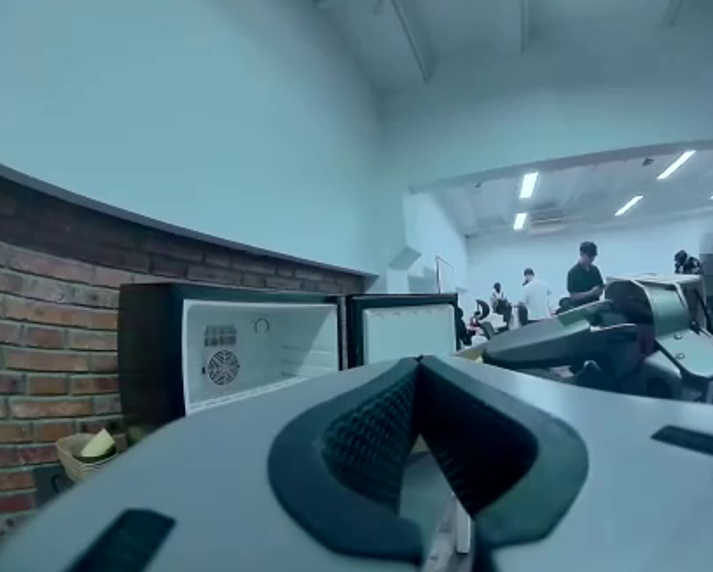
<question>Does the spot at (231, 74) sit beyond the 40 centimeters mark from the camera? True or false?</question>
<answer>true</answer>
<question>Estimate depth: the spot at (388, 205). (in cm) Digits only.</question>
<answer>190.6</answer>
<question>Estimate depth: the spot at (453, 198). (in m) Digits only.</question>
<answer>3.700</answer>
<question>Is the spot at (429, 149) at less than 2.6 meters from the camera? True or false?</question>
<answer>true</answer>
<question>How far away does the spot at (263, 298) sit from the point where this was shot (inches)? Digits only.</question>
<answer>19.9</answer>
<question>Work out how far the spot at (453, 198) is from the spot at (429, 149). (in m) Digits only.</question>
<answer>2.097</answer>
